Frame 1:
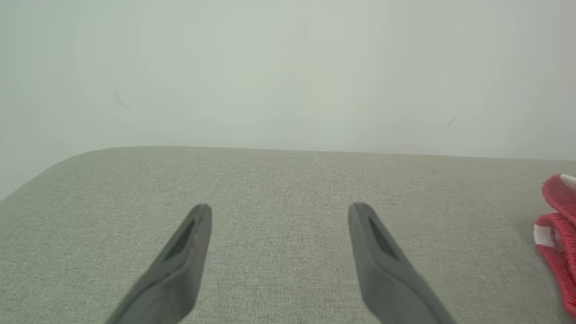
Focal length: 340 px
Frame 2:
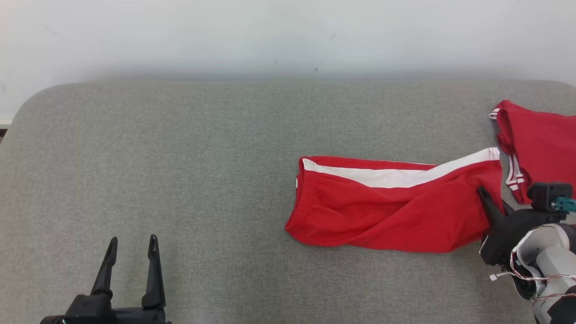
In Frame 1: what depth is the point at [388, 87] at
61.0 cm

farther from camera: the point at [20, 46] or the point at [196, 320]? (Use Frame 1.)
the point at [20, 46]

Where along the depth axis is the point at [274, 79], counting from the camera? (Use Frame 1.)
60.6 cm

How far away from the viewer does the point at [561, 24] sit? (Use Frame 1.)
56.4 cm

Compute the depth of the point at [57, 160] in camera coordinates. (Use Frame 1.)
66.9 cm

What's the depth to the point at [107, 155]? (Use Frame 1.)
44.8 cm

